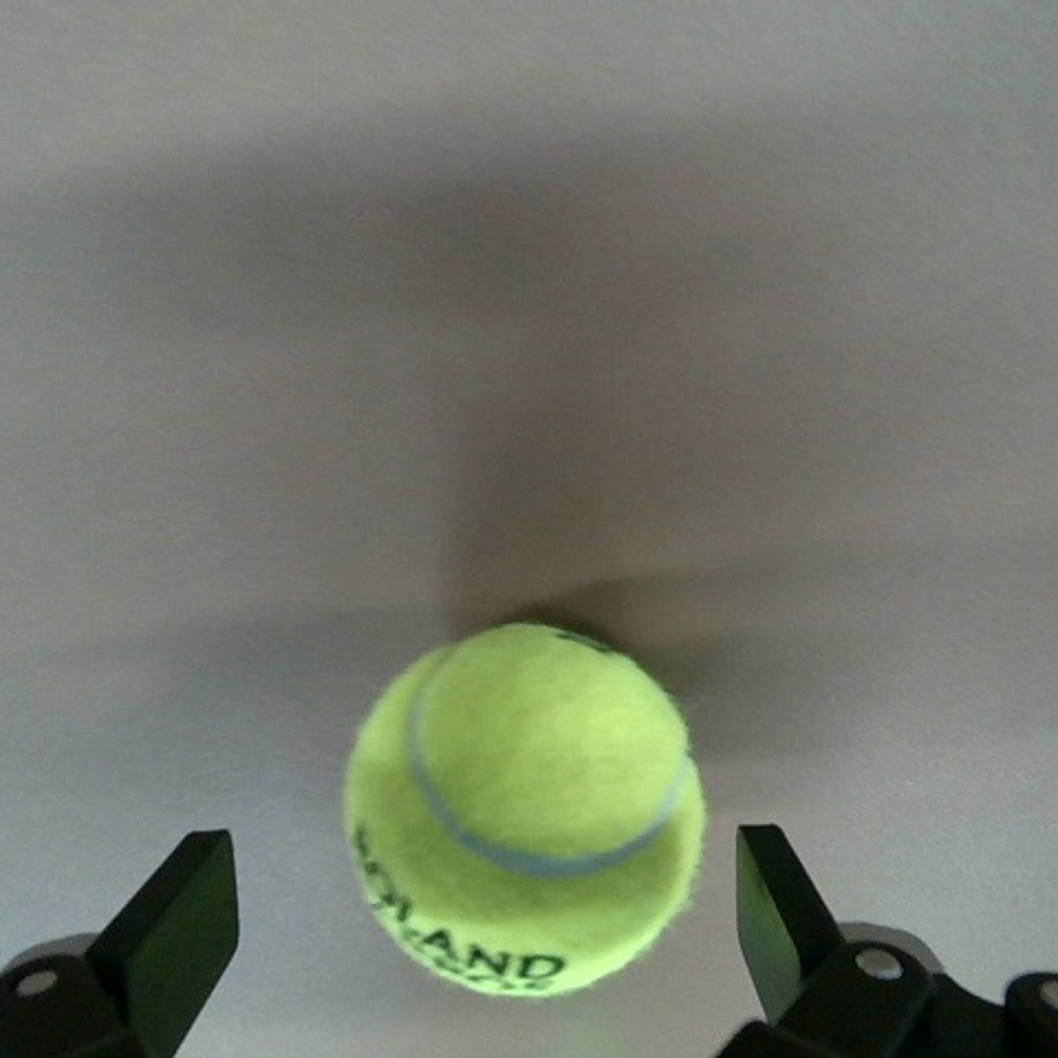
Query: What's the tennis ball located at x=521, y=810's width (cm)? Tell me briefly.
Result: Close to 6.4 cm.
